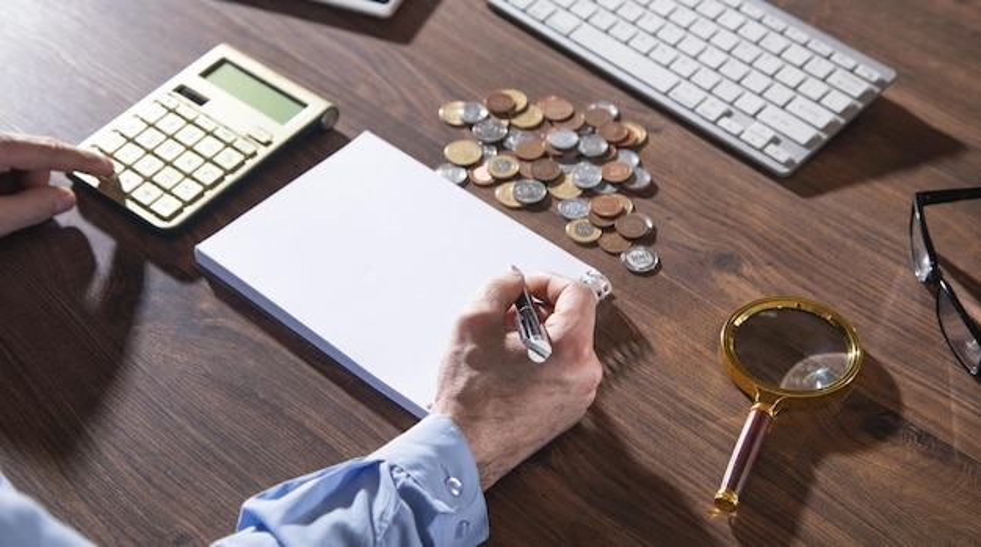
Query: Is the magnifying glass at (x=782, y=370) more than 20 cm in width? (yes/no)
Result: No.
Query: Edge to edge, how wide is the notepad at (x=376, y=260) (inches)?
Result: 6.2 in.
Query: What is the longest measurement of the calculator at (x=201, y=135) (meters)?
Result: 0.157 m.
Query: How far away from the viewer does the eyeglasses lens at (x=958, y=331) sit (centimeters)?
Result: 113.9 cm.
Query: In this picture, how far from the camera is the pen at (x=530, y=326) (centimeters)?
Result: 107.7 cm.
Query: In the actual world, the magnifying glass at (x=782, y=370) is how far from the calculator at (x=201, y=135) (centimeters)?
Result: 42.2 cm.
